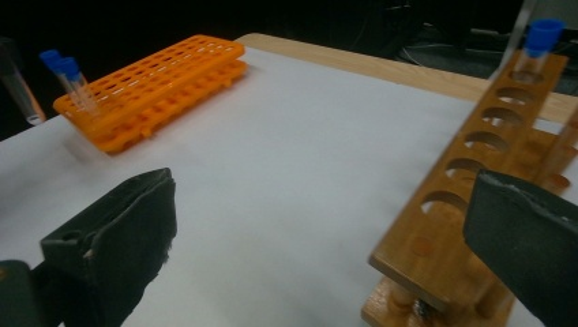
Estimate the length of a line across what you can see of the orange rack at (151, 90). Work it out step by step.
True size ≈ 23.3 cm
Edges: (79, 129), (243, 51)
Apparent size = √((243 − 79)² + (129 − 51)²) = 182 px
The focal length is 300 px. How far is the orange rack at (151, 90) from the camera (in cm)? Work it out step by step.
Depth = focal length × true size / apparent size = 300 × 23.3 / 182 = 38.4 cm
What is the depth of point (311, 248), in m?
0.23
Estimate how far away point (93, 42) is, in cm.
82.7
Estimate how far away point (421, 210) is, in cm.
14.6
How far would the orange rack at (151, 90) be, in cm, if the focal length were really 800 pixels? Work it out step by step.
Depth = focal length × true size / apparent size = 800 × 23.3 / 182 = 102.4 cm
